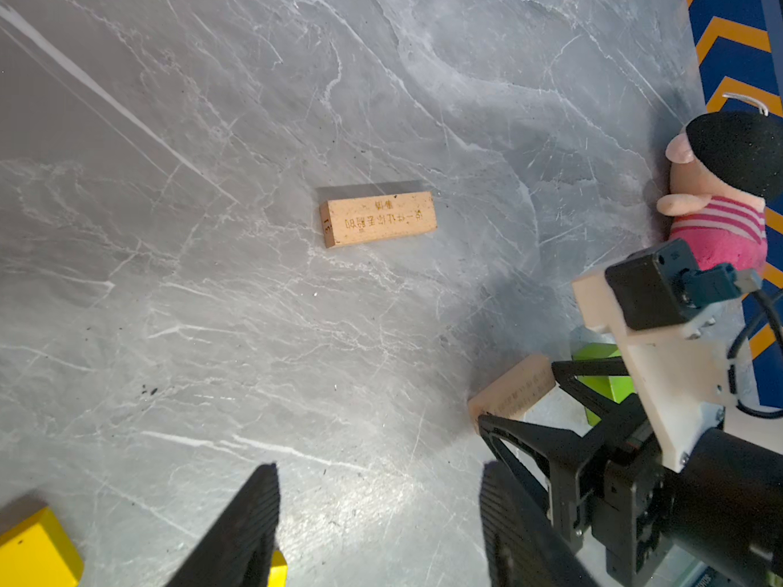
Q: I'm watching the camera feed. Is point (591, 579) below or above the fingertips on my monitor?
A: In the image, point (591, 579) is below the fingertips.
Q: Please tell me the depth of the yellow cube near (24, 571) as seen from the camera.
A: About 14.7 cm.
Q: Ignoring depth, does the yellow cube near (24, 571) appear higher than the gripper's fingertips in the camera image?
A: No.
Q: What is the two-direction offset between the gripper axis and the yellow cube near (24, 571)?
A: About 13.6 cm to the left and 7.6 cm down.
